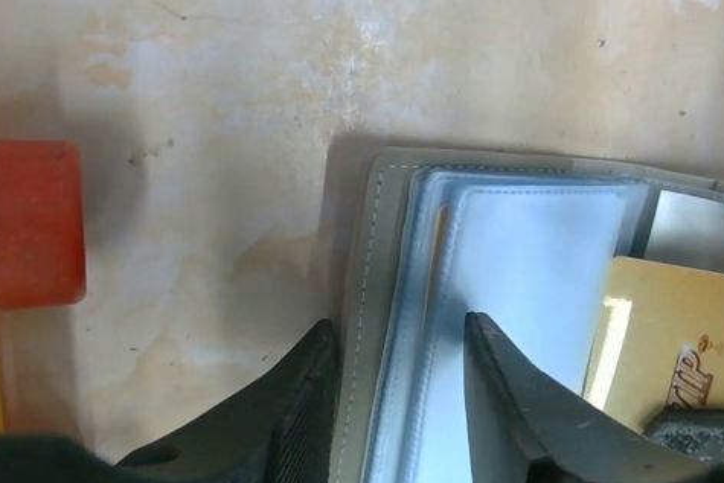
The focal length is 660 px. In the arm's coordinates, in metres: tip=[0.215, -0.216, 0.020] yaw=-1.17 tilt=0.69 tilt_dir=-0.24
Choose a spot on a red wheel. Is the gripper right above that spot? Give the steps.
Red wheel: at (34, 226)
Going straight down, the gripper lands at: (402, 329)
Gap right in the image: about -0.067 m
Gap up in the image: about 0.038 m
Image right, in the arm's axes = (cos(yaw), sin(yaw)) = (cos(-1.17), sin(-1.17)) = (0.390, -0.921)
Image up, in the arm's axes = (-sin(yaw), cos(yaw)) = (0.921, 0.390)
Move = gap right * image right + gap up * image up = -0.067 * (0.390, -0.921) + 0.038 * (0.921, 0.390) = (0.009, 0.077) m
Target = tip + move = (0.215, -0.216) + (0.009, 0.077) = (0.224, -0.139) m
Length of the move = sqrt(0.009^2 + 0.077^2) = 0.078 m
Lined up (within 0.02 m)? 0.078 >= 0.02, so no
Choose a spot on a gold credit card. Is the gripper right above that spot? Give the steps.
Gold credit card: at (712, 337)
Going straight down, the gripper lands at: (402, 329)
Gap right in the image: about 0.074 m
Gap up in the image: about -0.009 m
Image right, in the arm's axes = (cos(yaw), sin(yaw)) = (cos(-1.17), sin(-1.17)) = (0.390, -0.921)
Image up, in the arm's axes = (-sin(yaw), cos(yaw)) = (0.921, 0.390)
Move = gap right * image right + gap up * image up = 0.074 * (0.390, -0.921) + (-0.009) * (0.921, 0.390) = (0.021, -0.072) m
Target = tip + move = (0.215, -0.216) + (0.021, -0.072) = (0.236, -0.288) m
Length of the move = sqrt(0.021^2 + (-0.072)^2) = 0.075 m
Lined up (within 0.02 m)? 0.075 >= 0.02, so no
